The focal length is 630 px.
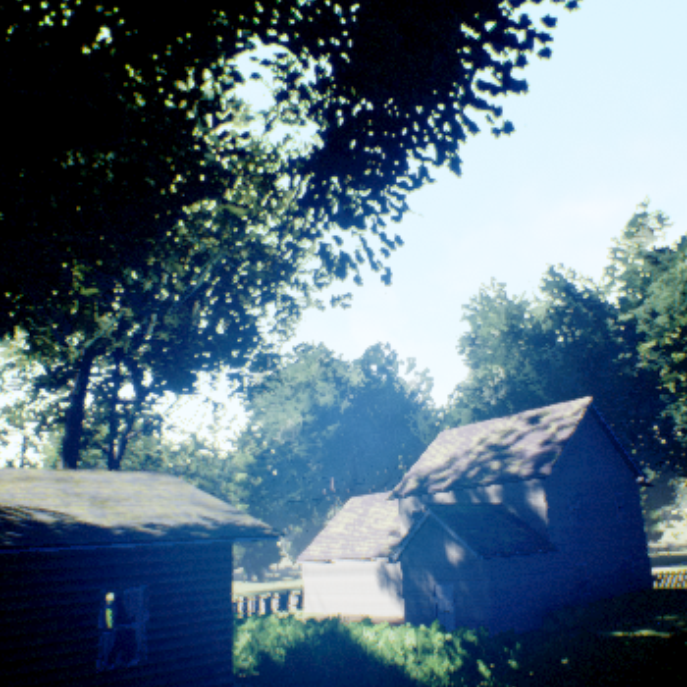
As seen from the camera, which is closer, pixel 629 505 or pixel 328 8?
pixel 328 8

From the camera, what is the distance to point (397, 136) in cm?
1401

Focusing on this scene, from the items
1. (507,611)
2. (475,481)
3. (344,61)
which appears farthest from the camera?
(475,481)

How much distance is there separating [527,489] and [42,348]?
22852 mm

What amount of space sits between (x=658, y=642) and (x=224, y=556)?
31.9ft

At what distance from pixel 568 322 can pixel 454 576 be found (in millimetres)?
53174

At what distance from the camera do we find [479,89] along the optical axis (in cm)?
933

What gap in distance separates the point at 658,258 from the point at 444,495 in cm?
4225

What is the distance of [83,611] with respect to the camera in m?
12.9

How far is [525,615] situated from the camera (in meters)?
26.4

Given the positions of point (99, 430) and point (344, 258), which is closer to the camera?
point (344, 258)

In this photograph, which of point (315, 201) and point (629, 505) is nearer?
point (315, 201)

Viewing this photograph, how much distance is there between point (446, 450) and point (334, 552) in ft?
34.3

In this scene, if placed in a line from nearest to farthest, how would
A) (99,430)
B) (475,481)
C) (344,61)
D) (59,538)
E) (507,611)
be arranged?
(59,538), (344,61), (507,611), (99,430), (475,481)

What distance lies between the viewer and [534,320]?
76127mm

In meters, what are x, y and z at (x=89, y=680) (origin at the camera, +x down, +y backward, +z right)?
(6.77, -12.61, -5.03)

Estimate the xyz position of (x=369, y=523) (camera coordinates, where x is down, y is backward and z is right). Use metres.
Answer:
(12.42, -42.39, 1.97)

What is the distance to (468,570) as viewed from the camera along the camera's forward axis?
26.4 meters

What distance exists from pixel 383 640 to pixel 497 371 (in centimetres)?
5371

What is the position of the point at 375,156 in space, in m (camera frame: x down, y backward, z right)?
(-3.99, -13.78, 0.77)

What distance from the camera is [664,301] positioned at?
213 feet

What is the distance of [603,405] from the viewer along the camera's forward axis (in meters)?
72.1

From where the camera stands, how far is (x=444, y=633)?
16.2 m
